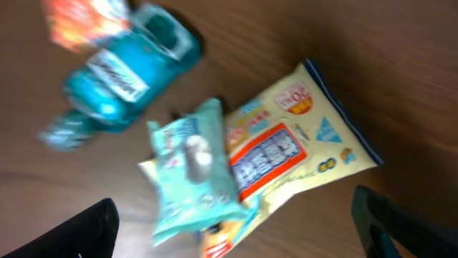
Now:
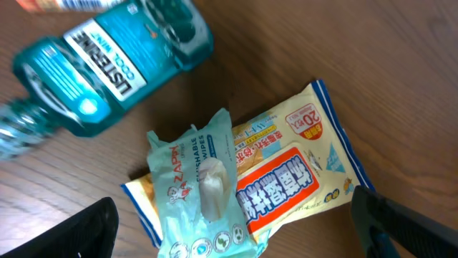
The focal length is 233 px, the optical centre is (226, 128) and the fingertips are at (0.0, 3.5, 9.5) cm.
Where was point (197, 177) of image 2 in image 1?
[182, 151]
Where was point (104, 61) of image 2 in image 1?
[116, 76]
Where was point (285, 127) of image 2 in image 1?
[272, 106]
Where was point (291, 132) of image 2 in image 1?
[279, 109]
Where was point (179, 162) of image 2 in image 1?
[171, 141]
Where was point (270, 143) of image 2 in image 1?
[258, 122]
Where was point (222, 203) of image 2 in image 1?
[203, 171]
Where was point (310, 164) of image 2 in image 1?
[297, 136]
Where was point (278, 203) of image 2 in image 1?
[264, 172]
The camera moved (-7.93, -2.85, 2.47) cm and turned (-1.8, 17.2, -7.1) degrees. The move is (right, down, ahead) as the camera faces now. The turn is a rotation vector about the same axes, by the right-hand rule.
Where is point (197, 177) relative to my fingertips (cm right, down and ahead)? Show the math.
Match in image 1: (182, 151)
Lens distortion: small
Without the rotation = (182, 151) rotated by (1.8, -17.2, 7.1) degrees = (101, 135)
Disparity in x = 101 - 197 = -96 px
Pixels from centre = 101 - 226 = -125 px
Depth = (focal length * move right - pixels from centre * move ahead) / disparity = (233 * (-7.93) - (-125) * 2.47) / (-96) = (-1847.69 - (-308.75)) / (-96) = -1538.94 / (-96) = 16.0 cm
Right of the camera = (x - centre x) * depth / focal length = (197 - 226) * 16.0 / 233 = -2.0 cm
Down from the camera = (y - centre y) * depth / focal length = (177 - 128) * 16.0 / 233 = 3.4 cm
Offset = (right, down, depth) - fingertips = (-2.0, 3.4, 16.0) - (0.0, 3.5, 9.5) = (-2.0, -0.1, 6.5) cm
Between the fingers? no
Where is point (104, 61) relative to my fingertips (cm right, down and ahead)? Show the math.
Match in image 1: (116, 76)
Lens distortion: small
Without the rotation = (116, 76) rotated by (1.8, -17.2, 7.1) degrees = (22, 34)
Disparity in x = 22 - 104 = -82 px
Pixels from centre = 22 - 226 = -204 px
Depth = (focal length * move right - pixels from centre * move ahead) / disparity = (233 * (-7.93) - (-204) * 2.47) / (-82) = (-1847.69 - (-503.88)) / (-82) = -1343.81 / (-82) = 16.4 cm
Right of the camera = (x - centre x) * depth / focal length = (104 - 226) * 16.4 / 233 = -8.6 cm
Down from the camera = (y - centre y) * depth / focal length = (61 - 128) * 16.4 / 233 = -4.7 cm
Offset = (right, down, depth) - fingertips = (-8.6, -4.7, 16.4) - (0.0, 3.5, 9.5) = (-8.6, -8.2, 6.9) cm
Between the fingers? no
